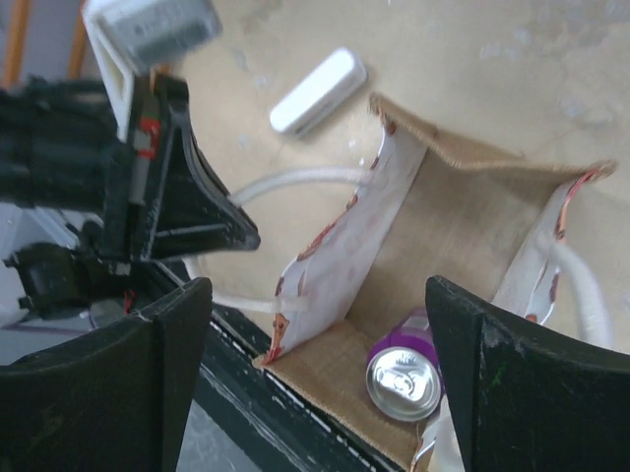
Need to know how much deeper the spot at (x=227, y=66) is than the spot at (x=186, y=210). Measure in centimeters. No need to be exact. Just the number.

22

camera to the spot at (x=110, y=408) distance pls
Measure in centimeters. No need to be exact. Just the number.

8

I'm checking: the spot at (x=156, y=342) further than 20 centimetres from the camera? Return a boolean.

False

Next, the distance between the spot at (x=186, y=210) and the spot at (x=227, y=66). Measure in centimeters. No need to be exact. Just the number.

29

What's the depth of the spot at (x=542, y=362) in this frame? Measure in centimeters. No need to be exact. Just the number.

7

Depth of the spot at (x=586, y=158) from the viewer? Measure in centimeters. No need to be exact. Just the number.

31

